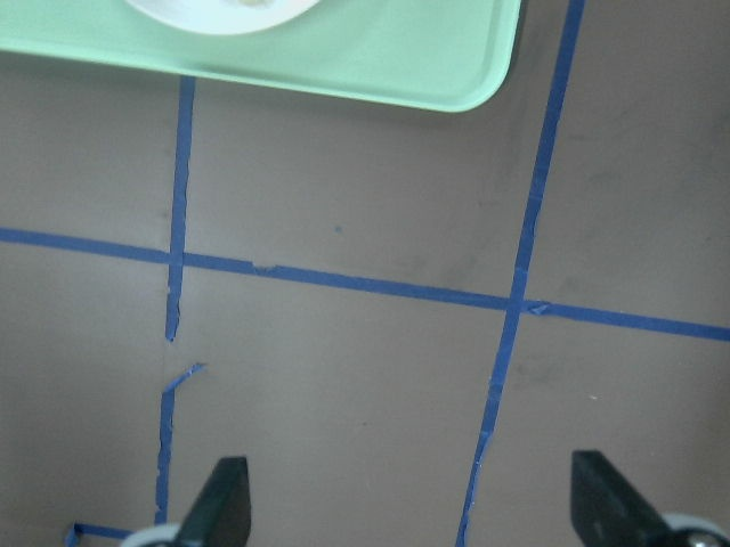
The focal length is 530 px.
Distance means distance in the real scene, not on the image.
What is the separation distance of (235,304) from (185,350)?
0.174 feet

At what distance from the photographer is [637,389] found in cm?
39.2

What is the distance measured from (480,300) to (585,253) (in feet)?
0.26

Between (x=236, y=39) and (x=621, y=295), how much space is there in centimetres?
31.5

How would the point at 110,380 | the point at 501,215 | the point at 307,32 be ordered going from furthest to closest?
the point at 110,380
the point at 501,215
the point at 307,32

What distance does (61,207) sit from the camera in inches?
14.61

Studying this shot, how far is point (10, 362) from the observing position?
39.9 cm

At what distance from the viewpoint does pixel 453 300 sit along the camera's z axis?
380 mm

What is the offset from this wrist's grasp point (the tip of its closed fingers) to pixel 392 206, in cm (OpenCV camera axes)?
(0.6, -10.5, 20.5)

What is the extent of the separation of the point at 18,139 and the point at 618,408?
470 millimetres

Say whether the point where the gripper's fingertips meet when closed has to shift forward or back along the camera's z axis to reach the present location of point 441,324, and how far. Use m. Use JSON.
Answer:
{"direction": "forward", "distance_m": 0.224}

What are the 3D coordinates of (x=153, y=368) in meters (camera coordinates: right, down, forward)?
(-0.160, 0.070, 0.397)

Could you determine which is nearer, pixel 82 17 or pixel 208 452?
pixel 82 17

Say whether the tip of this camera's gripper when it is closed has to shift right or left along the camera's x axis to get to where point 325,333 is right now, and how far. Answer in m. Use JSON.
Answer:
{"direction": "left", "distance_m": 0.042}

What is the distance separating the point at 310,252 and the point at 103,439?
0.22 metres

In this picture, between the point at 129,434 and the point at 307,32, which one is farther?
the point at 129,434

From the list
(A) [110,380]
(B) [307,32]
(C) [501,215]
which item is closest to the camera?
(B) [307,32]

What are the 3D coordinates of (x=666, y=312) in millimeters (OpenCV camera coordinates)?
(215, 27, 378)

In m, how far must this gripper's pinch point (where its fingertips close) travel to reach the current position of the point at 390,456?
0.26

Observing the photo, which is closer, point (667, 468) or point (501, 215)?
point (501, 215)

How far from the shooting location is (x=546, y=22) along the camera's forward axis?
1.105ft

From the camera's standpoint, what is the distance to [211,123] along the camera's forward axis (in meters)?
0.36

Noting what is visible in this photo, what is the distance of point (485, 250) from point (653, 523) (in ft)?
0.89

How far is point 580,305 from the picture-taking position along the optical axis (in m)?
0.38

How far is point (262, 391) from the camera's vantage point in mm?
399

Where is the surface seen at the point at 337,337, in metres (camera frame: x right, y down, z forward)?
(-0.022, 0.046, 0.388)

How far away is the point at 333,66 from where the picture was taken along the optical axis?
344 mm
